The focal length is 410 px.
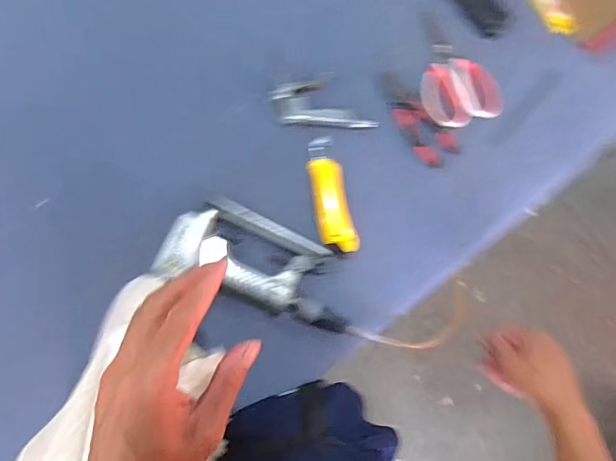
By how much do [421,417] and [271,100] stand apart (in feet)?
3.744

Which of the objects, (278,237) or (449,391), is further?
(449,391)

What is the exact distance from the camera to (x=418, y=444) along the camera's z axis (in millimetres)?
1302

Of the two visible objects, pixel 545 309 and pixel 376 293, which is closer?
pixel 376 293

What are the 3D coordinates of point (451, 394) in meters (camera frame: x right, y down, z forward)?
(0.456, 0.524, 1.319)

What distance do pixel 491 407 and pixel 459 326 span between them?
0.259m

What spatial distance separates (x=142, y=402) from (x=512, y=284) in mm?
1419

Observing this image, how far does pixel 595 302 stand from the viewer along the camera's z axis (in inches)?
55.72

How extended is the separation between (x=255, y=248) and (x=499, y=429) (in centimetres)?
114.9

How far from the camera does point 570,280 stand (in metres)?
1.413

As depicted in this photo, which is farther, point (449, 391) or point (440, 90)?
point (449, 391)

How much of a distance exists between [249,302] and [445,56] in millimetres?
461

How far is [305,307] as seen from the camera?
0.534 metres

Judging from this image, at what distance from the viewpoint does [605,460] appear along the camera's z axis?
0.396 m

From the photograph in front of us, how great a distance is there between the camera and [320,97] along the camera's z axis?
0.597m

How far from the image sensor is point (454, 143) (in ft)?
2.030

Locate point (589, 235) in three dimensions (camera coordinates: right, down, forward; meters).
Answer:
(0.957, 0.018, 1.407)

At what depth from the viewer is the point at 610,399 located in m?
1.351

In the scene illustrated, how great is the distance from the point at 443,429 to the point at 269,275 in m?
1.075

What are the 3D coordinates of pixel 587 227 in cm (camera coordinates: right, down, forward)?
(94.4, -1.1, 140.0)

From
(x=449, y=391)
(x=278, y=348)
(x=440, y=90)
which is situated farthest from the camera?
(x=449, y=391)

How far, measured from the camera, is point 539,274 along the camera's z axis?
141.2cm

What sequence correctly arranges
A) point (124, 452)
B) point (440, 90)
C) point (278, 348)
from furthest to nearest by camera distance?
point (440, 90) → point (278, 348) → point (124, 452)
